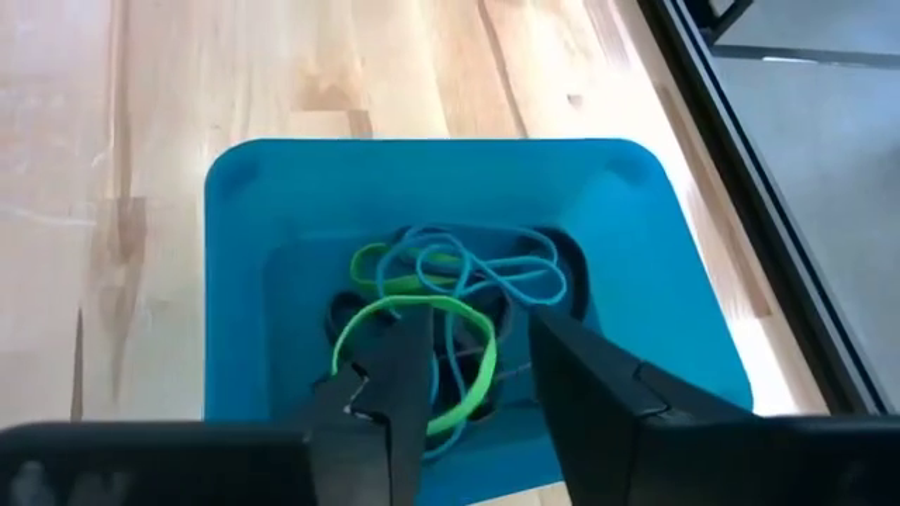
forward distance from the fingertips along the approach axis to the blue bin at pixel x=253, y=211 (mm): 80
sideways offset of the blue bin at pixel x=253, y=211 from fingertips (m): left 0.088
